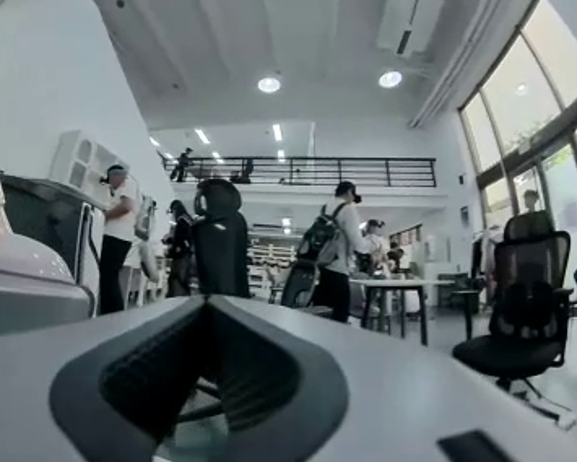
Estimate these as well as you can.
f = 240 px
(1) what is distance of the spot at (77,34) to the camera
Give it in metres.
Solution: 1.43
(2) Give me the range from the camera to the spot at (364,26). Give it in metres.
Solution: 4.31
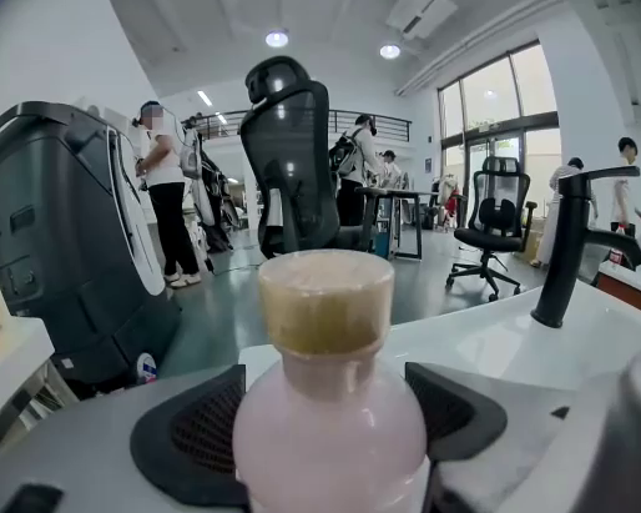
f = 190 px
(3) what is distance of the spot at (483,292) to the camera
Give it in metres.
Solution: 1.22
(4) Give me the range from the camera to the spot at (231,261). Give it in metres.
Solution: 2.32
